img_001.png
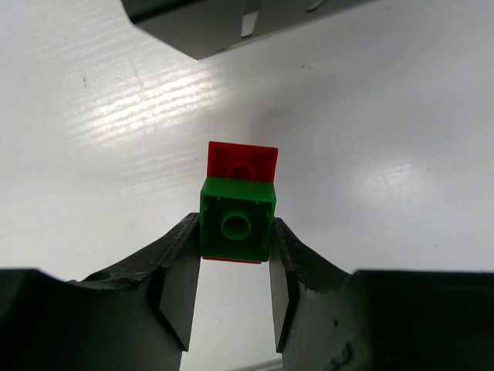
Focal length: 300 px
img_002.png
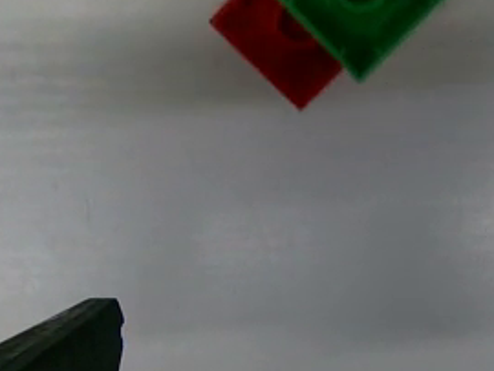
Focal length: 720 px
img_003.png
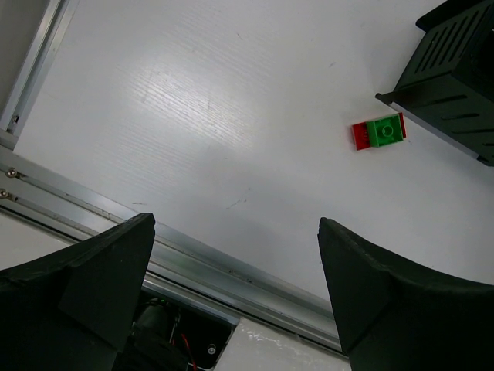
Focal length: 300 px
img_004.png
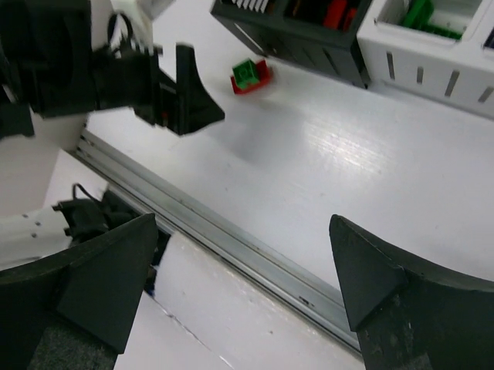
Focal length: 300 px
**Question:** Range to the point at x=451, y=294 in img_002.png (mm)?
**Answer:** It's roughly 228 mm from the lens.

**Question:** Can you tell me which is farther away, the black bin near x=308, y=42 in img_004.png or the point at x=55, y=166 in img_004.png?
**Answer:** My answer is the point at x=55, y=166 in img_004.png.

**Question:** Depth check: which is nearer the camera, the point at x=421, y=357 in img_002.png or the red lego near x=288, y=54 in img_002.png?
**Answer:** The red lego near x=288, y=54 in img_002.png is closest.

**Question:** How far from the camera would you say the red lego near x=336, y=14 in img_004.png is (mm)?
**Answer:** That's 372 mm.

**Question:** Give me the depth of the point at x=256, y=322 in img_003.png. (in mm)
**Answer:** 407 mm from the camera.

